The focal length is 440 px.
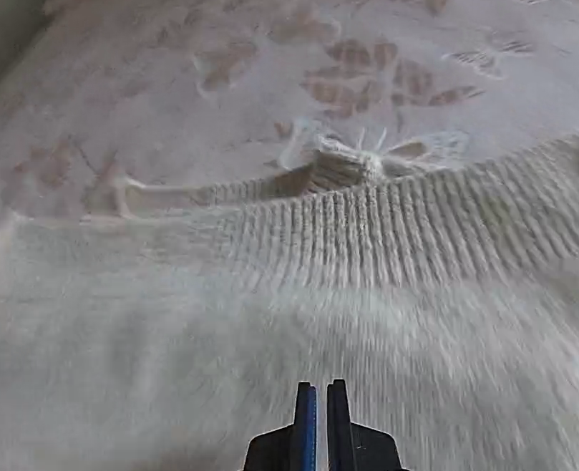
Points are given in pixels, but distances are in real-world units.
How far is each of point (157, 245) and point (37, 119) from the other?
0.380 meters

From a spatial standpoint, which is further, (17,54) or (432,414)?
(17,54)

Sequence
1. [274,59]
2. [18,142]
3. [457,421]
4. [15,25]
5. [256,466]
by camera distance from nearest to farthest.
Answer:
[256,466] → [457,421] → [274,59] → [18,142] → [15,25]

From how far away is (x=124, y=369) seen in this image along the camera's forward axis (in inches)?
7.36

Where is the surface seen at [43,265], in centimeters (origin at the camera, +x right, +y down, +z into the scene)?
(-15.7, 1.5, 25.2)

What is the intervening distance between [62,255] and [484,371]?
0.788 feet

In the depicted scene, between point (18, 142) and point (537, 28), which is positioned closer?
point (537, 28)

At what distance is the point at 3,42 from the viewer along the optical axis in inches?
49.87

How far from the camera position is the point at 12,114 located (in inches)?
20.82

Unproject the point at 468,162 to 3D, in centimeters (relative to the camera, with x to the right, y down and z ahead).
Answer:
(9.5, -4.1, 22.3)

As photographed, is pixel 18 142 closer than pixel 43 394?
No

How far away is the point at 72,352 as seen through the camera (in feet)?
0.664

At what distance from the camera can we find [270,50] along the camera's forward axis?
0.361 metres

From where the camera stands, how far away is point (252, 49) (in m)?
0.373

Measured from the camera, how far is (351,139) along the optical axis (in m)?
0.259

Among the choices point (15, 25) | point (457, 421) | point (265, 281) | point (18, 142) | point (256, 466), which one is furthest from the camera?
point (15, 25)

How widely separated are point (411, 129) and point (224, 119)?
136 mm

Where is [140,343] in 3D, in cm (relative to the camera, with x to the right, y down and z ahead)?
(-6.8, 4.7, 18.9)

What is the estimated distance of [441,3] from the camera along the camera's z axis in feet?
1.098

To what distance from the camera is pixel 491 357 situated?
15.9 centimetres

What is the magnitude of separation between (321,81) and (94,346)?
0.754 feet

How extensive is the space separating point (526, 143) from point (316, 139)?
124mm

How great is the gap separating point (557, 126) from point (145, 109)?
32.3 centimetres
